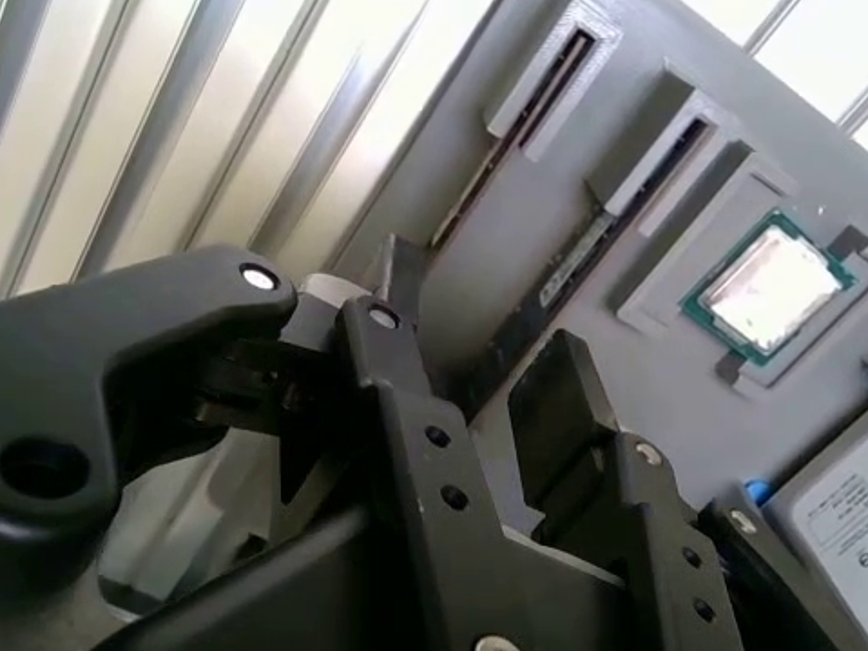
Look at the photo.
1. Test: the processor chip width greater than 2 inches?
Nope.
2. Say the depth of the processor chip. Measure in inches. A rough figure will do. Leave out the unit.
8
